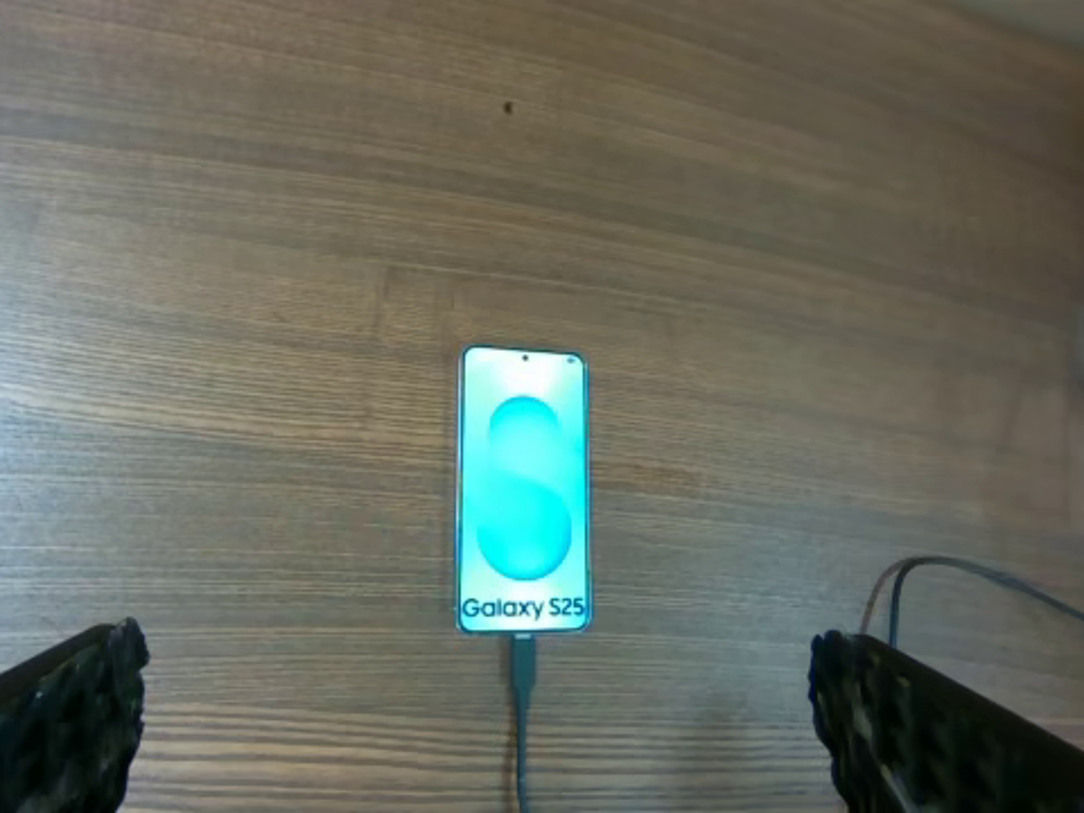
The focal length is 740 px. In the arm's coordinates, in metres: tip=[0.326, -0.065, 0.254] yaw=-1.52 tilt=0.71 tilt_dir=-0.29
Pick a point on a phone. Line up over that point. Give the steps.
Phone: at (522, 509)
Spot straight below the gripper: (332, 588)
Gap right in the image ≈ 0.094 m
Gap up in the image ≈ 0.039 m
Image right, in the arm's axes = (cos(yaw), sin(yaw)) = (cos(-1.52), sin(-1.52)) = (0.051, -0.999)
Image up, in the arm's axes = (-sin(yaw), cos(yaw)) = (0.999, 0.051)
Move = gap right · image right + gap up · image up = 0.094 · (0.051, -0.999) + 0.039 · (0.999, 0.051) = (0.044, -0.092) m
Goal = tip + move = (0.326, -0.065) + (0.044, -0.092) = (0.370, -0.157) m
Distance to move = √(0.044² + (-0.092)²) = 0.102 m
Lined up already (within 0.02 m)? 0.102 ≥ 0.02, so no
